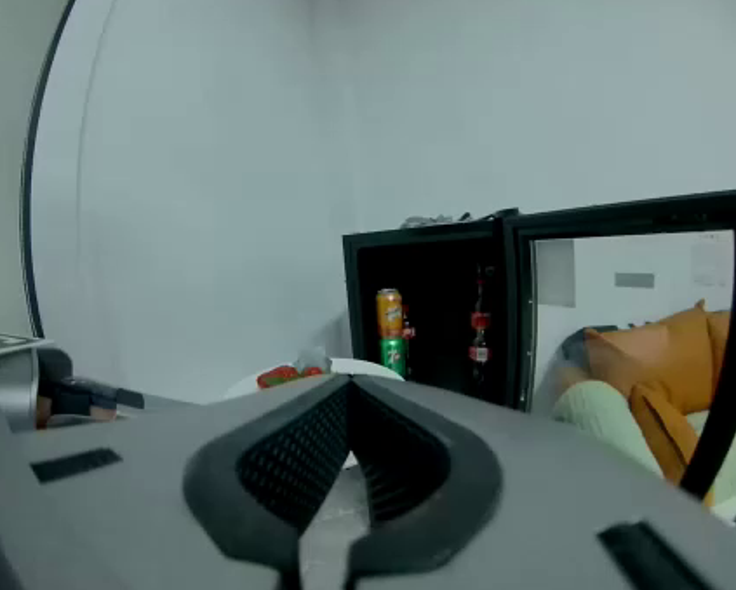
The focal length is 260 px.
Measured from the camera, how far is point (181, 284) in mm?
558

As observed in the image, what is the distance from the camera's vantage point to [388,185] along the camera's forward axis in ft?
3.224

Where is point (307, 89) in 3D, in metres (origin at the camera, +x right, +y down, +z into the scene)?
(-0.255, -0.864, 0.888)

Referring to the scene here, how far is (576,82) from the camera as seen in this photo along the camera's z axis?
587mm

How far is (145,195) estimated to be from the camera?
1.490ft

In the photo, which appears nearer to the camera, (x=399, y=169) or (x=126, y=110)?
(x=126, y=110)

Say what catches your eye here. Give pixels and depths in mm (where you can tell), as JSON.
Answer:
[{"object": "plate", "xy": [359, 368]}, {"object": "fridge", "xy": [434, 307], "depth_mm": 764}]

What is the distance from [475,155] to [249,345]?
98.5 centimetres

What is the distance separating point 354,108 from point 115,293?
3.579 ft

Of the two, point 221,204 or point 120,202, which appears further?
point 221,204

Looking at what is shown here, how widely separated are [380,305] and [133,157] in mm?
691

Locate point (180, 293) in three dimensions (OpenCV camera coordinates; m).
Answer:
(-0.453, 0.009, 0.554)

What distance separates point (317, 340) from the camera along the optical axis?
1006mm

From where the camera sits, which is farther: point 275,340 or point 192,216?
point 275,340

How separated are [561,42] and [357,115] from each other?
86.7cm

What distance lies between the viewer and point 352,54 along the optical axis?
2.976 feet

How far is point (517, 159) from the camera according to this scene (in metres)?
0.764

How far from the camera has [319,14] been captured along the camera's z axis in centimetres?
91.2
